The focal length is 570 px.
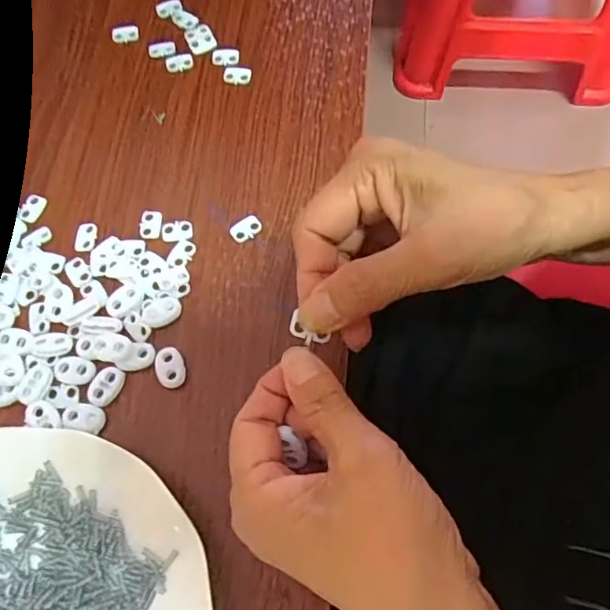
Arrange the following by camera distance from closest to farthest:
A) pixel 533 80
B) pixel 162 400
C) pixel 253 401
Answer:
pixel 253 401, pixel 162 400, pixel 533 80

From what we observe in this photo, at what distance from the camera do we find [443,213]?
8.76 inches

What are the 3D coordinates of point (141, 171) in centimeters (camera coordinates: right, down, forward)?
(-10.6, -8.6, 36.6)

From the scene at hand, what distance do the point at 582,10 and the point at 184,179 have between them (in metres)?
1.321

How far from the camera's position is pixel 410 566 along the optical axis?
18.6cm

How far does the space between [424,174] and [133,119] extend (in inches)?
9.35

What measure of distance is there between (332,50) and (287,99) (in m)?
0.053

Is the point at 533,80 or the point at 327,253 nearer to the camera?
the point at 327,253

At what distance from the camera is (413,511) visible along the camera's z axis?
19.3cm

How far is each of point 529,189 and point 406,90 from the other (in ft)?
2.817

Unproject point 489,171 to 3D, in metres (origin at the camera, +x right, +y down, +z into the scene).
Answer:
(0.078, -0.056, 0.239)

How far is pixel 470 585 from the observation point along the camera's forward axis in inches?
7.38

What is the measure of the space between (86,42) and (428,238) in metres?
0.321

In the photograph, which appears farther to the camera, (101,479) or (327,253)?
(101,479)

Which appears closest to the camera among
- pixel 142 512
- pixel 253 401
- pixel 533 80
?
pixel 253 401

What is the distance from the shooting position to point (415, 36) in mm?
1141

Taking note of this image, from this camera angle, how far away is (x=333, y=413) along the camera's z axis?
218 millimetres

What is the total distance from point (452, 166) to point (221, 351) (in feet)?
0.534

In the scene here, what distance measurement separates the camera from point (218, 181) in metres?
0.363

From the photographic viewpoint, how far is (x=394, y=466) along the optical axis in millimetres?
200

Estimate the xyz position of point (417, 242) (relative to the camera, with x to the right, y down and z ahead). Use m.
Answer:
(0.044, -0.024, 0.220)

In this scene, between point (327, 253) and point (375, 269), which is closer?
point (375, 269)

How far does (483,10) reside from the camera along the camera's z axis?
1298 mm
